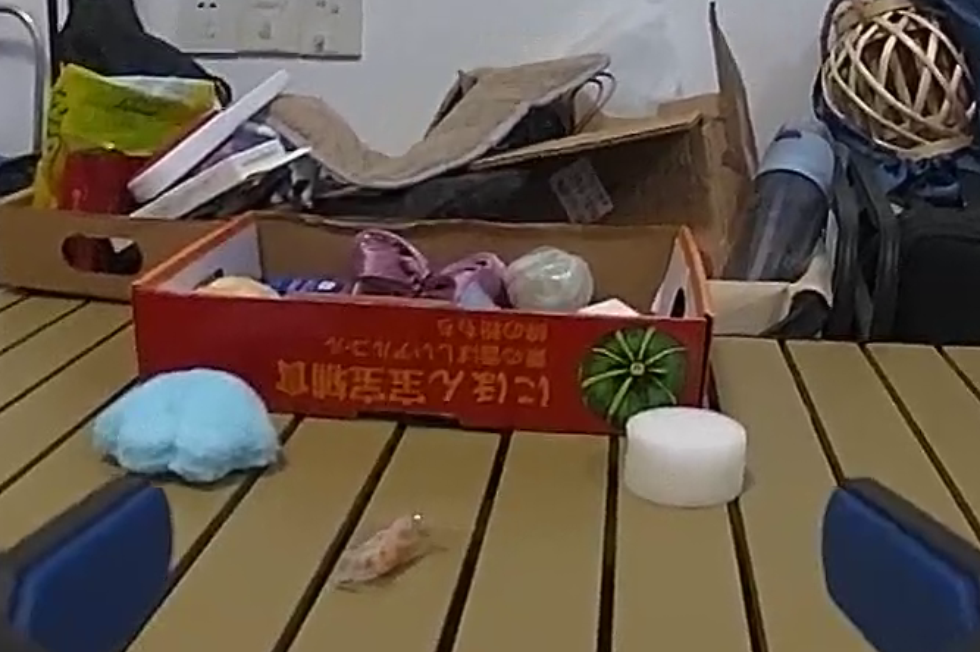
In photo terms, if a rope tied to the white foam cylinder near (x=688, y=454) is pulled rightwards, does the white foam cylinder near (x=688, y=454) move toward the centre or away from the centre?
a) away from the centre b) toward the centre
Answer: a
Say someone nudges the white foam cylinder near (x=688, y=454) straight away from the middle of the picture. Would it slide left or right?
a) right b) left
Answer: a
